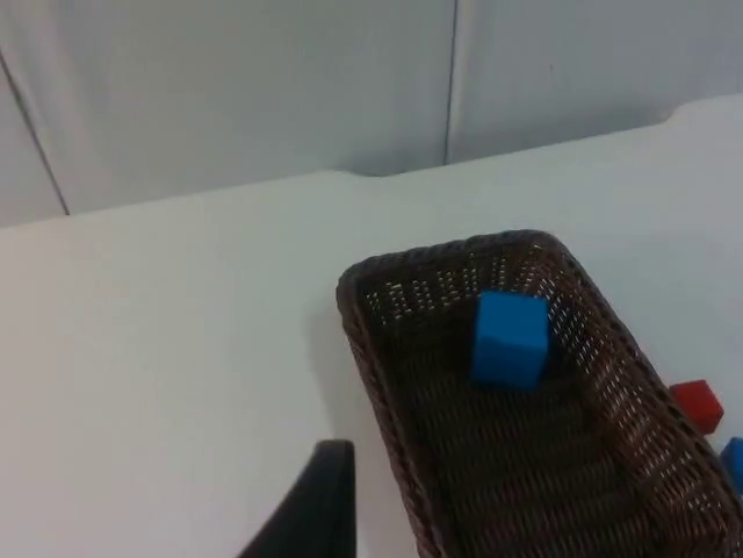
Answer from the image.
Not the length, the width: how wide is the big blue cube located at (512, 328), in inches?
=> 2 inches.
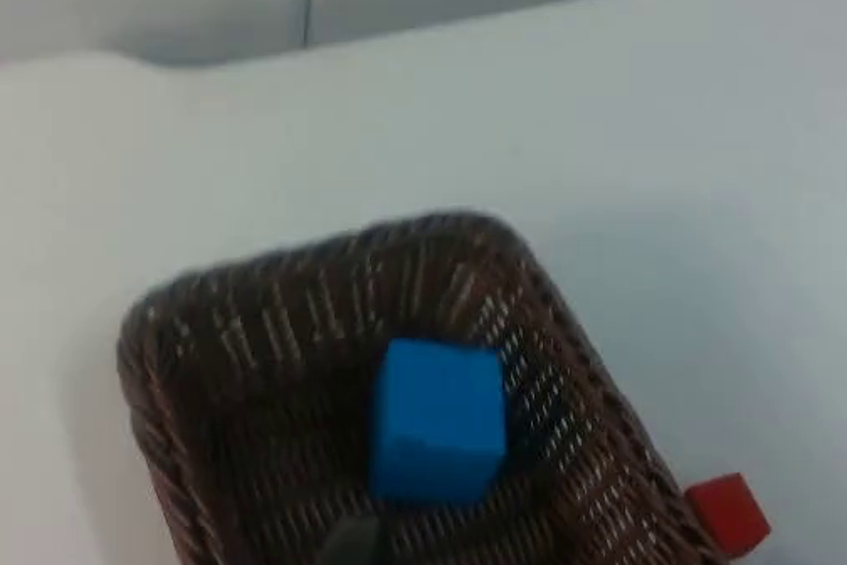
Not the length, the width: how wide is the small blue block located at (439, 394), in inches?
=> 2 inches.
